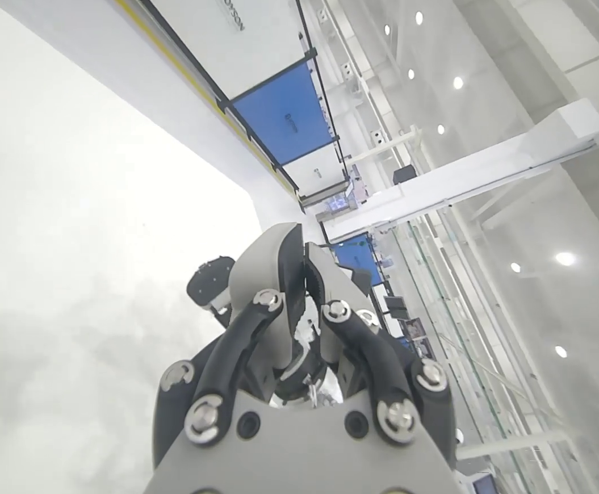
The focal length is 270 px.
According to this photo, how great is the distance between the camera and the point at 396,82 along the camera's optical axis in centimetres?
453.4

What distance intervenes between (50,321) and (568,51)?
3789 mm

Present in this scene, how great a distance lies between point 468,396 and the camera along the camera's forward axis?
14.593ft

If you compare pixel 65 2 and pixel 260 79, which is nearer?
pixel 65 2

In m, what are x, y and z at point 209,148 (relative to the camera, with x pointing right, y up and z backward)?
(-0.637, 0.695, -1.812)

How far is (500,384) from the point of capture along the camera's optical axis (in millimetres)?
4291

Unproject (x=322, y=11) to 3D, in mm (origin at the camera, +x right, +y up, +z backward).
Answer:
(405, 4122, -4348)

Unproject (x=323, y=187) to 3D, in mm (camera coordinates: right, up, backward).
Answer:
(336, 817, -3534)

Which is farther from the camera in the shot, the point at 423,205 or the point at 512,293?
the point at 512,293

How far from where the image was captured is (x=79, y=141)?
0.298 meters

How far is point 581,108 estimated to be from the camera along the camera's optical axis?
204.1 centimetres

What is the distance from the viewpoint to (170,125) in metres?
1.454

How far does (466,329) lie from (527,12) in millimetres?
4386

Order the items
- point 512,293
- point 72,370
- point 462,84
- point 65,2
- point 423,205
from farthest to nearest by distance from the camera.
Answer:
1. point 512,293
2. point 462,84
3. point 423,205
4. point 65,2
5. point 72,370

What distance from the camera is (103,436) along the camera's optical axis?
0.762 ft

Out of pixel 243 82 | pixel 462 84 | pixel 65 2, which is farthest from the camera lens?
pixel 462 84

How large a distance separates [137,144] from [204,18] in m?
1.721

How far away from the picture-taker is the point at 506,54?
2706 mm

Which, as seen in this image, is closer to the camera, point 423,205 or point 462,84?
point 423,205

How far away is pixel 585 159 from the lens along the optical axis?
7.992 feet

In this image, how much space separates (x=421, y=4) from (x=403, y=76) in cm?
101.6

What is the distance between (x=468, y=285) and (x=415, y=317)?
1068 millimetres

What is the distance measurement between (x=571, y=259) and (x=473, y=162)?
1.682 metres
